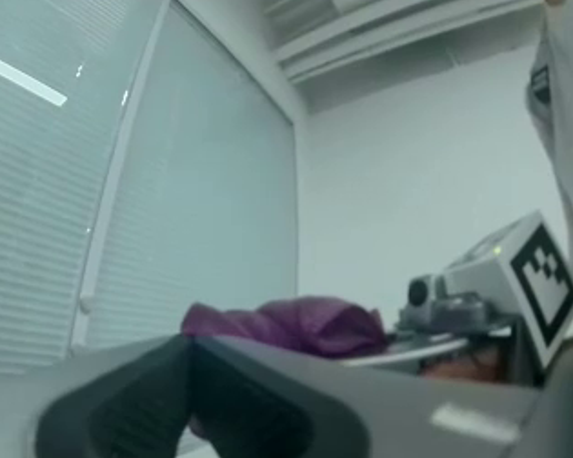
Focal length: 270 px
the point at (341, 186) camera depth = 176 cm
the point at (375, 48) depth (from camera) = 161 cm
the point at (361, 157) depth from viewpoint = 178 cm
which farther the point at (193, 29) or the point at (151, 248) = The point at (193, 29)
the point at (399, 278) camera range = 147 cm
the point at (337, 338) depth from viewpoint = 14 cm
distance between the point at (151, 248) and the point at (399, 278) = 124 cm
